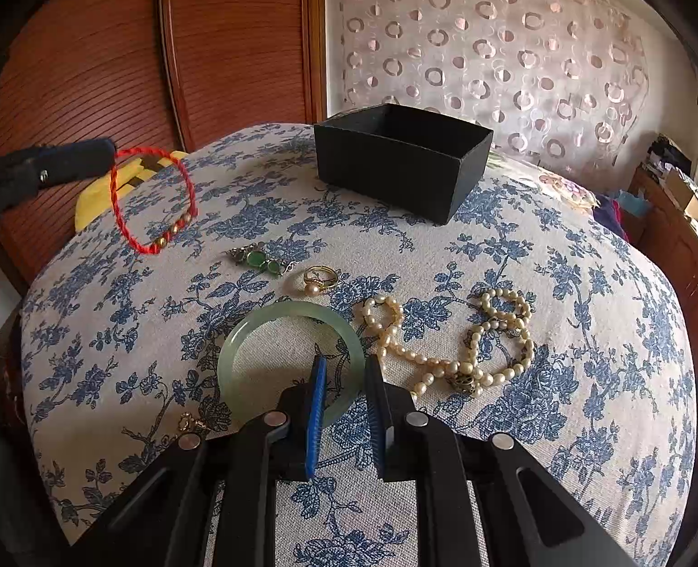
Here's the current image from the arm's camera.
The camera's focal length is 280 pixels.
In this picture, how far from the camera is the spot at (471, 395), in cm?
11.7 cm
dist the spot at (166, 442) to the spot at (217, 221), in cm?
17.8 cm
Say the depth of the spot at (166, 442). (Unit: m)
0.099 m
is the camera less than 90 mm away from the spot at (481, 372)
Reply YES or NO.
NO
